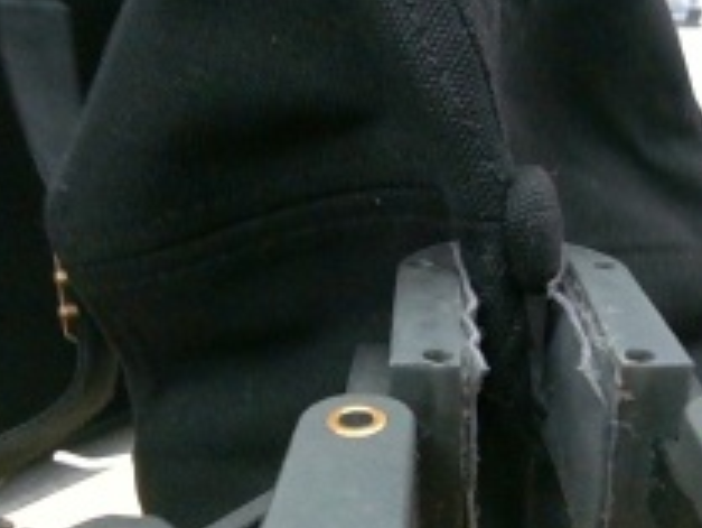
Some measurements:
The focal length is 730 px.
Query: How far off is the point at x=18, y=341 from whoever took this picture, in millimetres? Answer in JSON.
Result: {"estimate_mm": 1397}
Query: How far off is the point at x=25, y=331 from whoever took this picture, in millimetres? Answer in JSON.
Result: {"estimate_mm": 1400}
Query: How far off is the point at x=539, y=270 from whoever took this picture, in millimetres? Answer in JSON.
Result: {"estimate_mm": 97}
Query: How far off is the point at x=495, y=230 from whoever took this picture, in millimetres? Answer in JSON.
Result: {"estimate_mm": 99}
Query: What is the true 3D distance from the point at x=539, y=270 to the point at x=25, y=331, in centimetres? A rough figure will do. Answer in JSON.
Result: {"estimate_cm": 144}
